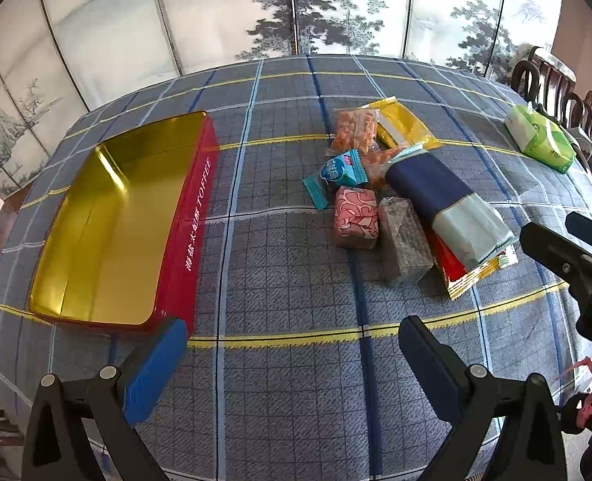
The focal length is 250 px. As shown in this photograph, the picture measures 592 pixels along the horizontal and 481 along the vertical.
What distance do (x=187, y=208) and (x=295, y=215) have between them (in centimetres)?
9.0

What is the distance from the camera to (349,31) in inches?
28.44

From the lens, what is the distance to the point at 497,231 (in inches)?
5.49

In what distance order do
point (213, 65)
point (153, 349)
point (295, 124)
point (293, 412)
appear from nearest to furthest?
1. point (153, 349)
2. point (293, 412)
3. point (295, 124)
4. point (213, 65)

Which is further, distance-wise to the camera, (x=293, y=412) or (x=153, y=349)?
(x=293, y=412)

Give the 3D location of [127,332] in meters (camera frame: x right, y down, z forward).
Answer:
(-0.109, 0.059, 0.129)

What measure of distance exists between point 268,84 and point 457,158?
316 mm

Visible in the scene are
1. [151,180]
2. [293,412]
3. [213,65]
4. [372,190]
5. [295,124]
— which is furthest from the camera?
[213,65]

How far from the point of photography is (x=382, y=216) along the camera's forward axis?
177mm

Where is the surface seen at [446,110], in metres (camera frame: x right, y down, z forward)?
(0.245, -0.211, 0.317)

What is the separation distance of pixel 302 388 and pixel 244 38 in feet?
3.457

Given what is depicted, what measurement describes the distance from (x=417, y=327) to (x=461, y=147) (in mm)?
289

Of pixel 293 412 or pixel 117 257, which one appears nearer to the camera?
pixel 293 412

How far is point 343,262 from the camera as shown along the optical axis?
19.1 cm

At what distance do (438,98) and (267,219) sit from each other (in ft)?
1.242

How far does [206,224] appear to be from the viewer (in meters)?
0.219

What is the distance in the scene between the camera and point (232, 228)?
21.4cm

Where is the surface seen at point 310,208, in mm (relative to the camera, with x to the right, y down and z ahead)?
(12, -27, 219)

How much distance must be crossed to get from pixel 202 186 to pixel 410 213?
17.6 cm

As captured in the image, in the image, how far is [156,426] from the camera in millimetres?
126

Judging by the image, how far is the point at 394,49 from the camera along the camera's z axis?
0.805 metres

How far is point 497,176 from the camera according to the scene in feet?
0.775

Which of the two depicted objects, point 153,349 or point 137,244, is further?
point 137,244
